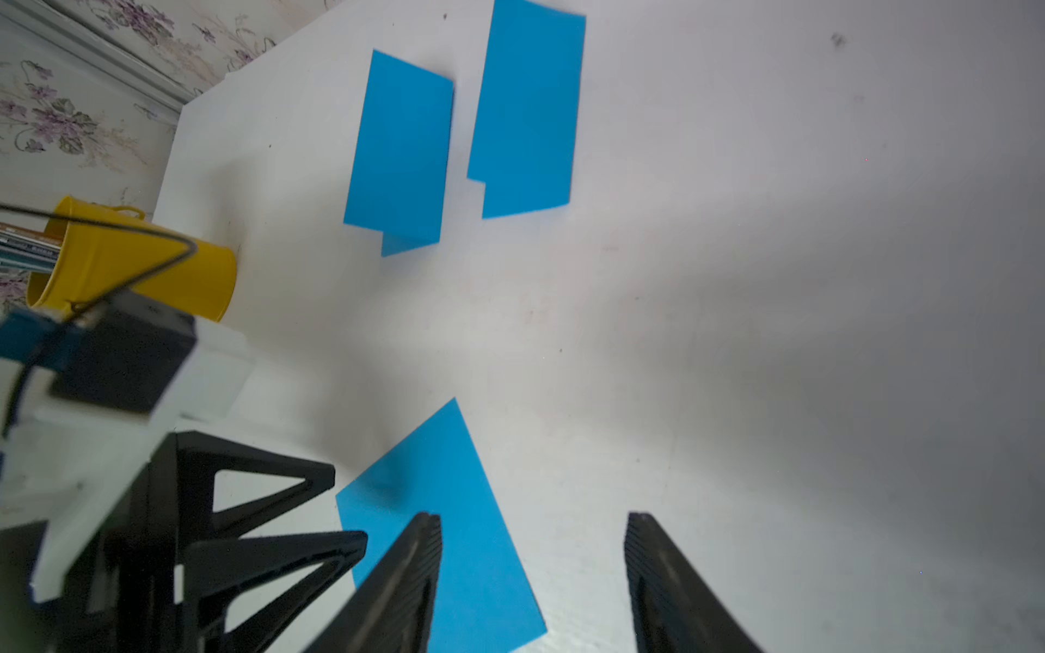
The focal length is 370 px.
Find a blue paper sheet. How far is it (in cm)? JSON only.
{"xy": [524, 139], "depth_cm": 20.9}
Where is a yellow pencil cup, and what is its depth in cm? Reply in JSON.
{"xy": [103, 257], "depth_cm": 30.4}
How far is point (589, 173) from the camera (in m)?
0.209
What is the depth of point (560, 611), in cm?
17.4
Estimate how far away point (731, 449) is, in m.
0.154
